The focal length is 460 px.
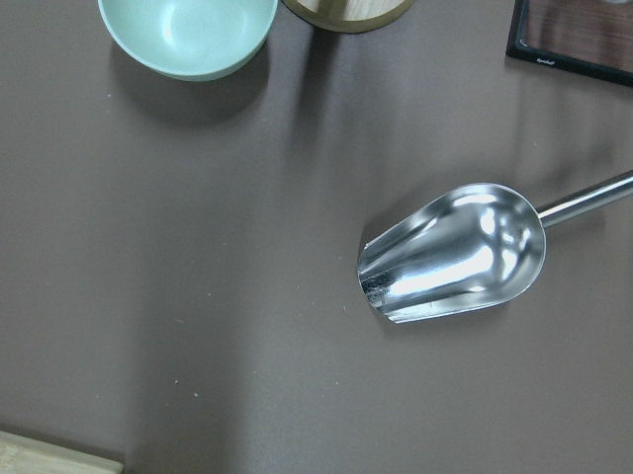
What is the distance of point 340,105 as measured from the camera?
399mm

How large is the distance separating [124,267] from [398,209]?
236 millimetres

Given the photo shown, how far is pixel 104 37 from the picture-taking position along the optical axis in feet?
1.277

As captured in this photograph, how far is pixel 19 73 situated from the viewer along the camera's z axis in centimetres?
38.3

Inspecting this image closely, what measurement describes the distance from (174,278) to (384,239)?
0.177 meters

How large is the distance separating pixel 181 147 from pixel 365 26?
0.631 feet

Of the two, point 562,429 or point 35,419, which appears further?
point 562,429

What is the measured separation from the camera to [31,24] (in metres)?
0.386

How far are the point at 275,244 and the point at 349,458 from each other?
0.190m

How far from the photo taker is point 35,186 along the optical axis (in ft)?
1.241

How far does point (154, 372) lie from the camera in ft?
1.235

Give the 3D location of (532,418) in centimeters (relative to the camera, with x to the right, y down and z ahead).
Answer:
(18.6, 15.8, 39.5)

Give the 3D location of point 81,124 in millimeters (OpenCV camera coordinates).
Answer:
(-198, -93, 384)

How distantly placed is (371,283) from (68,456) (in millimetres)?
278

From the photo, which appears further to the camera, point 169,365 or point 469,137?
point 469,137

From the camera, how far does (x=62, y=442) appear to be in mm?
369

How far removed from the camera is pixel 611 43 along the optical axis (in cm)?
40.8

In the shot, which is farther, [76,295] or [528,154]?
[528,154]

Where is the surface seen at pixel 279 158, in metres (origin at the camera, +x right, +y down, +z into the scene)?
(-0.033, -0.066, 0.393)

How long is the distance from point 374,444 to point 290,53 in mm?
343

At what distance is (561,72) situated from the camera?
0.414 m
